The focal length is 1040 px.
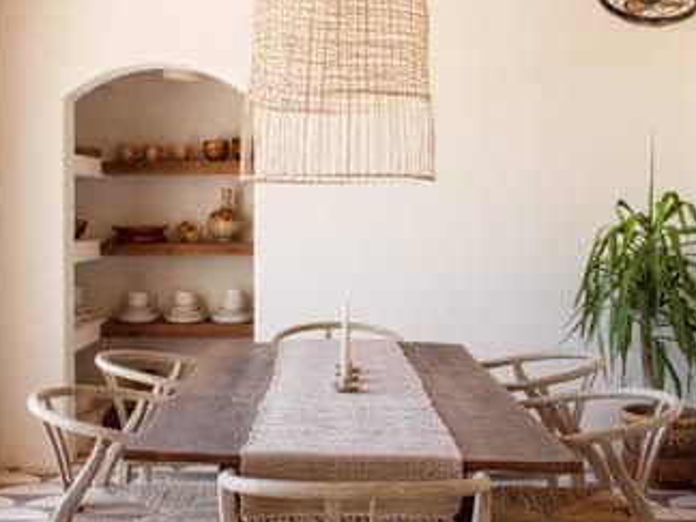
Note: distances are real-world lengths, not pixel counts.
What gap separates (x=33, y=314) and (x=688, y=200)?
324 centimetres

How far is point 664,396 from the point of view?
9.59 ft

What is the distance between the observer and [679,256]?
14.9 feet

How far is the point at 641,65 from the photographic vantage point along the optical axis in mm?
5024

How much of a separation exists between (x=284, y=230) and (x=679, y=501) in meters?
2.19

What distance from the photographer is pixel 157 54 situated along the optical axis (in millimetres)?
5034

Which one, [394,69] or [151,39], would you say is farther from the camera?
[151,39]

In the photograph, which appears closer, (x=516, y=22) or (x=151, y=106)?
(x=516, y=22)

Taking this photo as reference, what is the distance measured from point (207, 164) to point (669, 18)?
8.06 ft

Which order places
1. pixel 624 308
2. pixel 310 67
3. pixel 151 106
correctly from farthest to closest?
pixel 151 106 > pixel 624 308 > pixel 310 67

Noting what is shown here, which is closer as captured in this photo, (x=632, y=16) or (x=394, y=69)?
(x=394, y=69)

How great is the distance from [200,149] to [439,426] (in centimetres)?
374

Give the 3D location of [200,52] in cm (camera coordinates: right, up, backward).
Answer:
(-71, 101, -503)

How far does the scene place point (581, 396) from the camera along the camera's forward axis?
3.20m

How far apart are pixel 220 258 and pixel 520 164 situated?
2.00 m

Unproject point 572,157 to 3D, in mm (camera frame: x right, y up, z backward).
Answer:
(1088, 500, -5040)

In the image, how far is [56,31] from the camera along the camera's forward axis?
5.05 m

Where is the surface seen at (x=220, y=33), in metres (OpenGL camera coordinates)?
(-0.62, 1.10, -5.02)

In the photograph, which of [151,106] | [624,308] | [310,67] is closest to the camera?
[310,67]

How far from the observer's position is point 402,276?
507 centimetres

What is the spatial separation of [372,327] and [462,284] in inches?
26.7

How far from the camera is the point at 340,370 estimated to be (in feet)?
10.7

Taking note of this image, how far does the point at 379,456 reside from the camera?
2268mm
